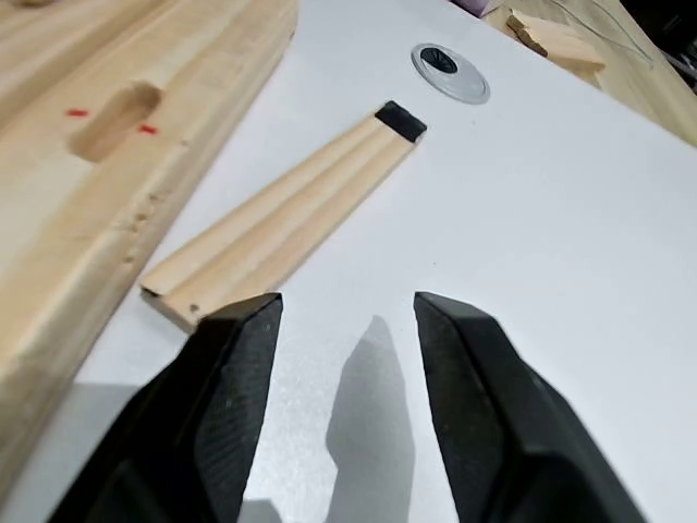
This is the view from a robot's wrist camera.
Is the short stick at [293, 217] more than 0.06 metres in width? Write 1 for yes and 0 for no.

0

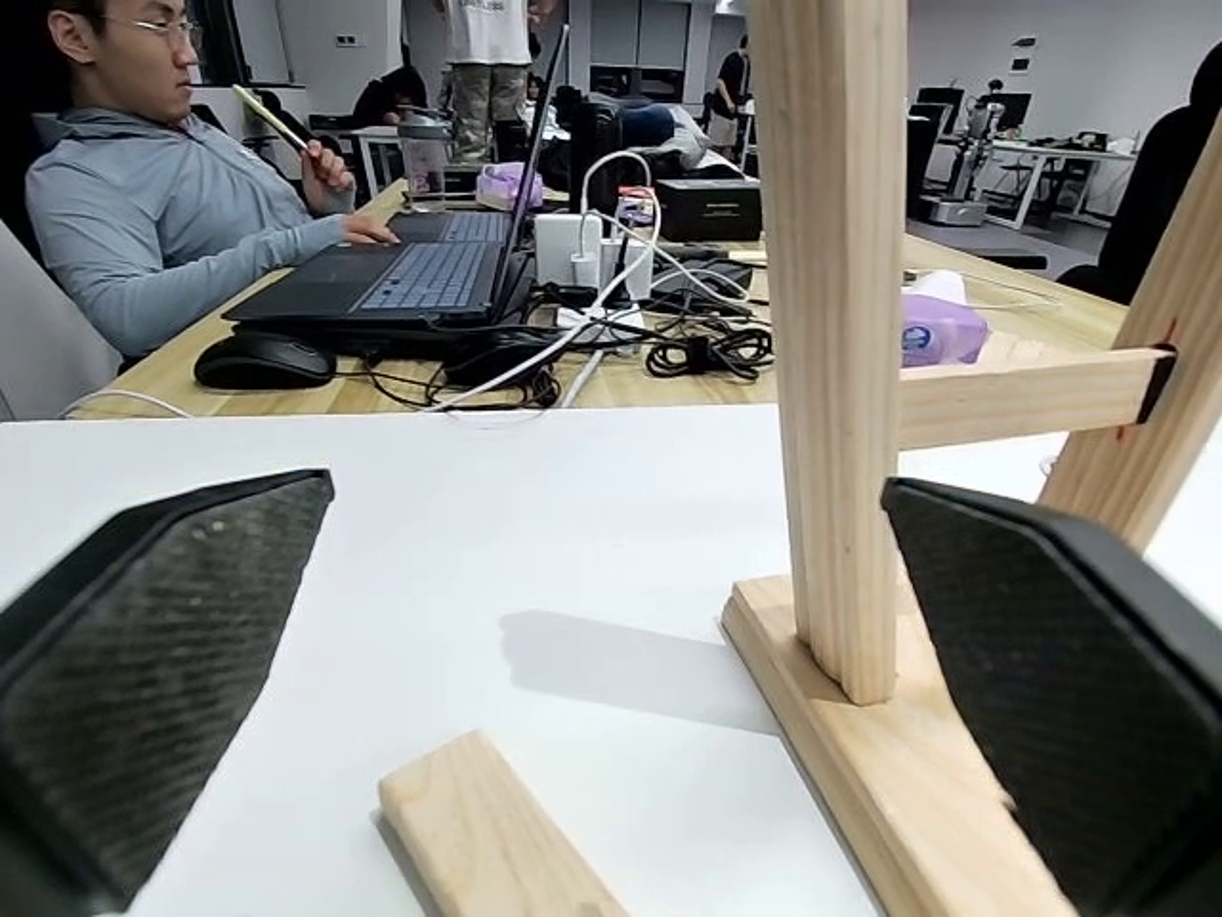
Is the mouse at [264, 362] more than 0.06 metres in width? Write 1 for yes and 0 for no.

0

